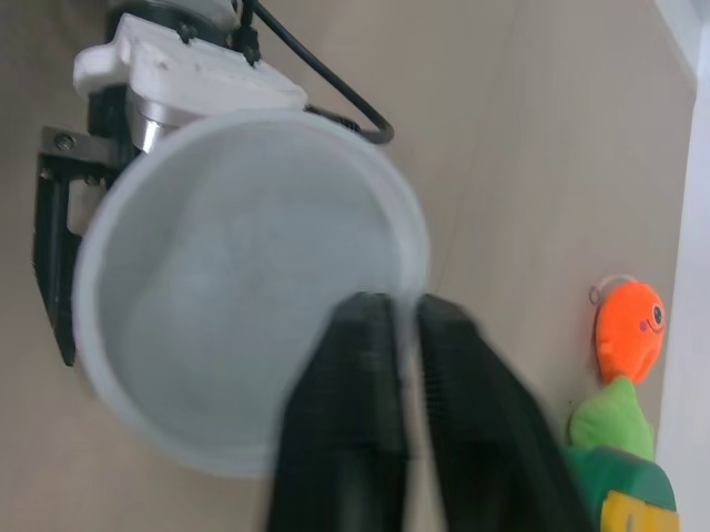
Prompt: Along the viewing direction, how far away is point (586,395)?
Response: 38.9 cm.

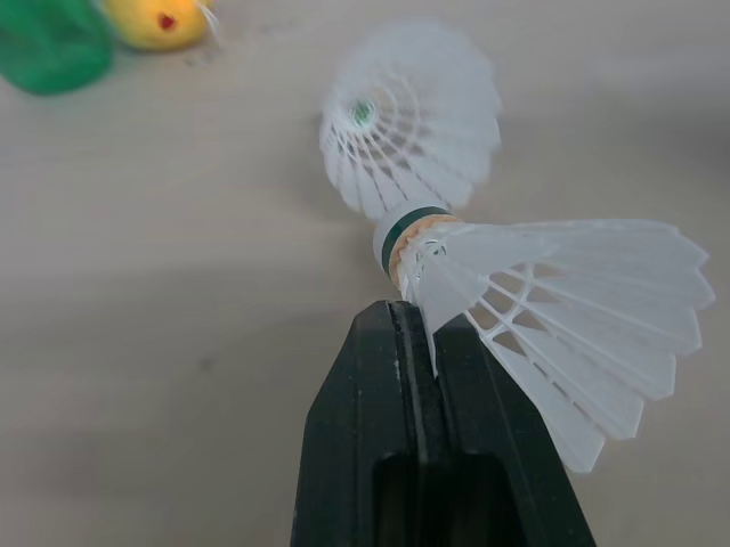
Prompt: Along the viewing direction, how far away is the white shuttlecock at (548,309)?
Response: 11.8 cm.

